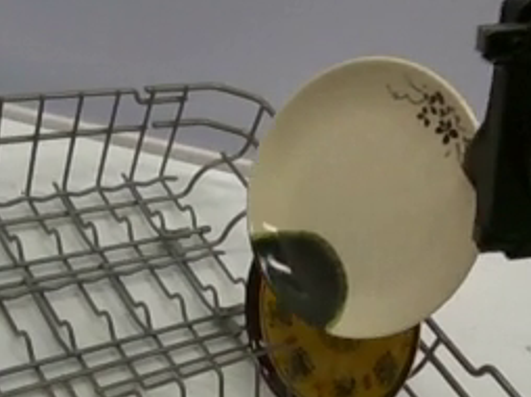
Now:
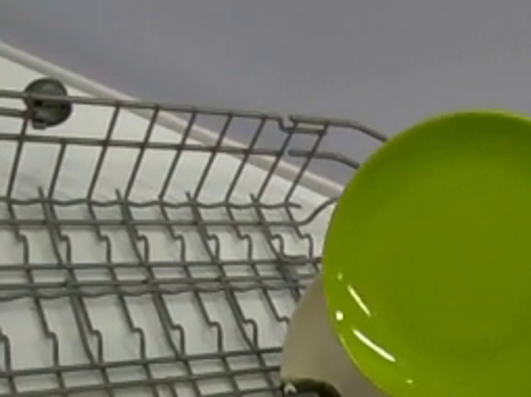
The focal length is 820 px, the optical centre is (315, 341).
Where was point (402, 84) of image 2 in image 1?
[256, 38]
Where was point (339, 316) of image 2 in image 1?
moved
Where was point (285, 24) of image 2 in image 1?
out of view
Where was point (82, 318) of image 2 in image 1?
out of view
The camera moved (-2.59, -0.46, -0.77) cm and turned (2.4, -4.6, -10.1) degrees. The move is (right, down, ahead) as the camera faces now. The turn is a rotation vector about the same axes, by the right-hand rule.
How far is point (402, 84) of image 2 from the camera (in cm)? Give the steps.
In image 1: (256, 38)
Lens distortion: small
Corrected for the turn = (256, 38) rotated by (-2.4, 4.6, 10.1) degrees = (372, 77)
Disparity in x = 372 - 402 = -30 px
Pixels from centre = 372 - 315 = 57 px
Depth = (focal length * move right - pixels from centre * move ahead) / disparity = (820 * (-2.59) - 57 * (-0.77)) / (-30) = (-2123.8 - (-43.89)) / (-30) = -2079.91 / (-30) = 69.3 cm
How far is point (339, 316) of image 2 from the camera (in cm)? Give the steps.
In image 1: it moved, so can't triangulate
Estimated depth ~ 41.2 cm
